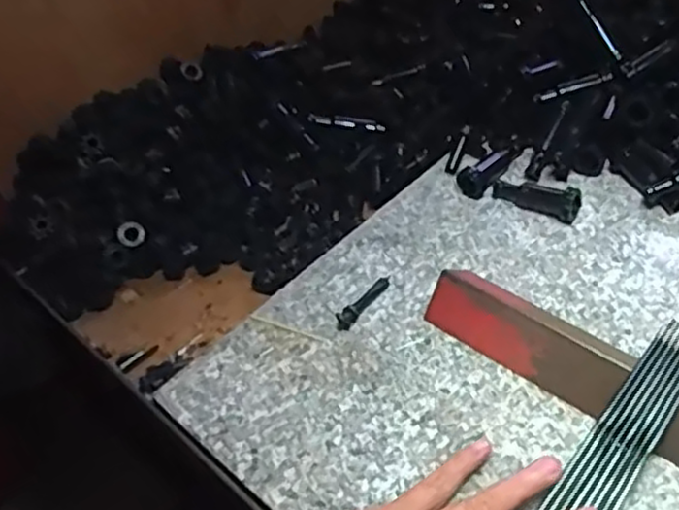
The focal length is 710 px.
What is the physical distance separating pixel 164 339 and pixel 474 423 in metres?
0.243

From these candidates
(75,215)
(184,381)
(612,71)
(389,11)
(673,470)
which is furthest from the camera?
(389,11)

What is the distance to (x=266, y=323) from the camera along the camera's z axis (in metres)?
0.499

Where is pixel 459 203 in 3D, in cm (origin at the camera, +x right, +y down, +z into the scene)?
(9.4, -4.0, 54.4)

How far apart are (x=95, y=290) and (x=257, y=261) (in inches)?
4.84

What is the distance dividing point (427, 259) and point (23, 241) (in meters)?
0.319

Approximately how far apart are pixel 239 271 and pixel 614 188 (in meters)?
0.299

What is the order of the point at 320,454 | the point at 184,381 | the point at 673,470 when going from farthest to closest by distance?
the point at 184,381
the point at 320,454
the point at 673,470

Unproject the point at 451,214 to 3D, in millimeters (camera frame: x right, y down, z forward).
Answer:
(87, -31, 539)

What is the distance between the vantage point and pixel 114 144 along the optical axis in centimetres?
64.3

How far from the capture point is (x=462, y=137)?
563mm

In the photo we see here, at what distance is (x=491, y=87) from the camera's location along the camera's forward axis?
57.3 cm

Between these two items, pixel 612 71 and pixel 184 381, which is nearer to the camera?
pixel 184 381

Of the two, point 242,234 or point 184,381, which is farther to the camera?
point 242,234

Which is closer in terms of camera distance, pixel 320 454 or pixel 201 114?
pixel 320 454

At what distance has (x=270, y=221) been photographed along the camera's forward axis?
1.963 feet

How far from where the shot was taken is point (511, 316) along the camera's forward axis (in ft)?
1.399

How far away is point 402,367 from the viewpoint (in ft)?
1.480

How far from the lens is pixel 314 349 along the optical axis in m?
0.476

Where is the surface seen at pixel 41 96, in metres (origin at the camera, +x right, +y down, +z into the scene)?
(-0.241, -0.133, 0.646)

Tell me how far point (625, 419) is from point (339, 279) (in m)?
0.226

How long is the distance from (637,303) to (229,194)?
0.328 m

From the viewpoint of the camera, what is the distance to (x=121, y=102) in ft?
2.179
